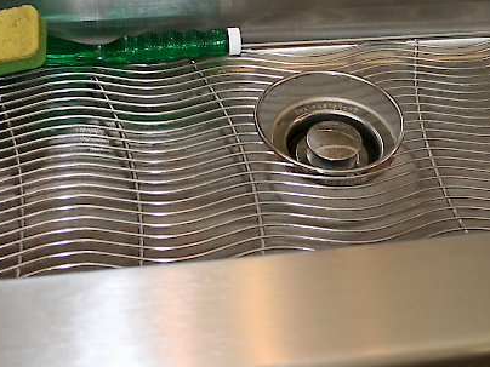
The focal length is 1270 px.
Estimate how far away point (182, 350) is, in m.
0.736
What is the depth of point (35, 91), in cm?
107.5
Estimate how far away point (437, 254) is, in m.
0.788
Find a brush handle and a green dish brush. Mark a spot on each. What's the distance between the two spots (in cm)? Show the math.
Brush handle: at (146, 49), depth ≈ 112.4 cm
Green dish brush: at (35, 49), depth ≈ 104.7 cm
Difference in the image plane ≈ 8.1 cm
Depth difference = 112.4 - 104.7 = 7.7 cm
Straight-line distance = √(difference in the image plane² + depth difference²) = √(8.1² + 7.7²) = 11.2 cm
